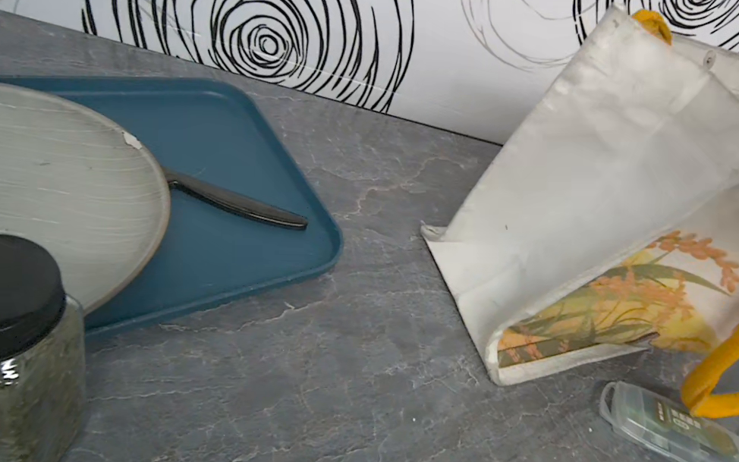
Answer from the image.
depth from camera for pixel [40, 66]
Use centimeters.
44.1

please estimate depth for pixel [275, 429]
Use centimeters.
29.3

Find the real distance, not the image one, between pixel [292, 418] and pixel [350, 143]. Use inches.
10.8

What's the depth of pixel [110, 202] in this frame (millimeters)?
349

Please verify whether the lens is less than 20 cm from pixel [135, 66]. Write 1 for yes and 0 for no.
0

